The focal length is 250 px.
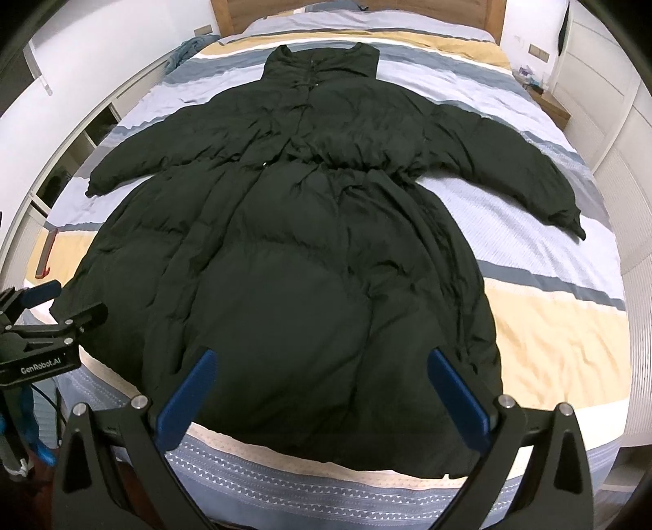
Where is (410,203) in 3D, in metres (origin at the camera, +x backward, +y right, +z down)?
(-0.253, 0.096, -0.078)

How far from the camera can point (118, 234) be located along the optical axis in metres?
0.28

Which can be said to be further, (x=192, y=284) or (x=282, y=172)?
(x=282, y=172)

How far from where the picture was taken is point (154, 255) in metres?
0.24

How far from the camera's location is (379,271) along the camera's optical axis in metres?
0.23

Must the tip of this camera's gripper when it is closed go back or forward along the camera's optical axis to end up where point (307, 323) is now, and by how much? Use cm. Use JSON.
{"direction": "forward", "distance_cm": 6.5}

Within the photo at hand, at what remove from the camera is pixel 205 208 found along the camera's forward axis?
24.8cm

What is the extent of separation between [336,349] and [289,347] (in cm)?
3.7

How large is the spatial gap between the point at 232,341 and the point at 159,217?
0.637 ft

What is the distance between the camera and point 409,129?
32.1cm

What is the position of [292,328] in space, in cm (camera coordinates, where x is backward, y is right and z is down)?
(-19.1, -2.3, 4.2)

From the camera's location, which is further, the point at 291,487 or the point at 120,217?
the point at 120,217

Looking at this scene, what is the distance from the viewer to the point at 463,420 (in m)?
0.07

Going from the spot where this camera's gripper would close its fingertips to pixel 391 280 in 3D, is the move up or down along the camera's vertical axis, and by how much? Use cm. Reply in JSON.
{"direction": "up", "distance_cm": 3.1}

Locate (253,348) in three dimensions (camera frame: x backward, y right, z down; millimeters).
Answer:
(-182, -53, 57)

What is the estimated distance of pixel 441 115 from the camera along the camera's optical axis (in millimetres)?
338

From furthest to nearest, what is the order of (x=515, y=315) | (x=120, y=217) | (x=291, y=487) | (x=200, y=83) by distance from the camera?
(x=200, y=83)
(x=120, y=217)
(x=515, y=315)
(x=291, y=487)

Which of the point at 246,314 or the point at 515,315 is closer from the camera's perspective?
the point at 246,314

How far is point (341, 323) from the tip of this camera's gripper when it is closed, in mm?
71

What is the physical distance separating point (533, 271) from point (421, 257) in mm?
193

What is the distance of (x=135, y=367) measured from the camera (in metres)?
0.19

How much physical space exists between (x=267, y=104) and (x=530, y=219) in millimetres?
524

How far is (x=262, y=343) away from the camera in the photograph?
7.23 inches

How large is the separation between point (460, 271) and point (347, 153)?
0.644 ft

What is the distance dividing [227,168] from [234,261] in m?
0.16

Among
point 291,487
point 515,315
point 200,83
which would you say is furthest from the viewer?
point 200,83

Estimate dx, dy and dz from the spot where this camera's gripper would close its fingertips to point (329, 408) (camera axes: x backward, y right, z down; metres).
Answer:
(-0.040, 0.004, 0.065)
